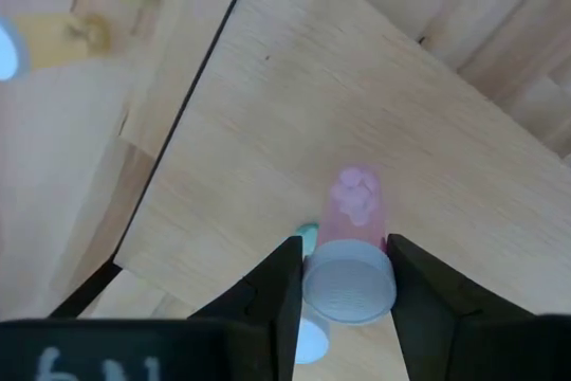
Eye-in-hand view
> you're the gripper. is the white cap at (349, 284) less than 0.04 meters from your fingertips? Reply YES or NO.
YES
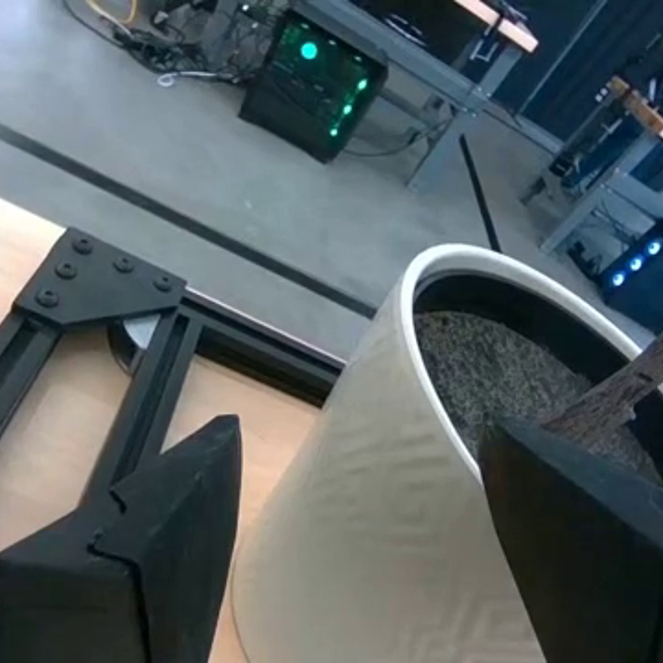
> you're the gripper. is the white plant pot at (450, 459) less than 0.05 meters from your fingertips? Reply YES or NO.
YES
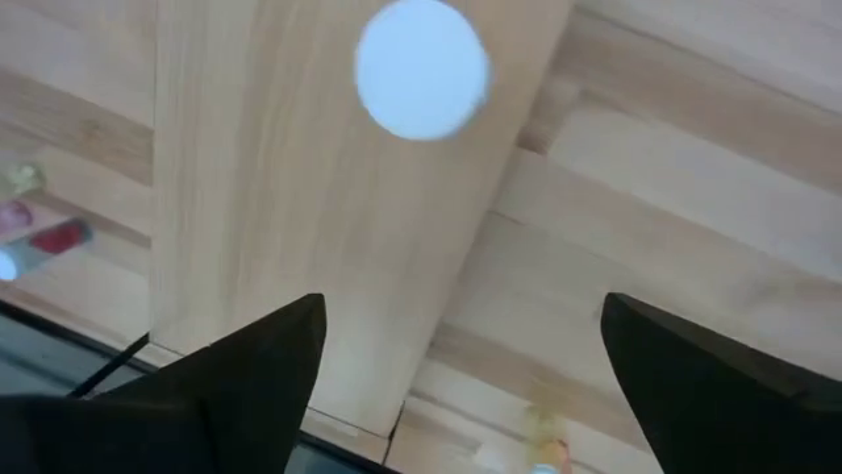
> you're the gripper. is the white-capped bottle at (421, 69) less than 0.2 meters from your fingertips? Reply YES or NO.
YES
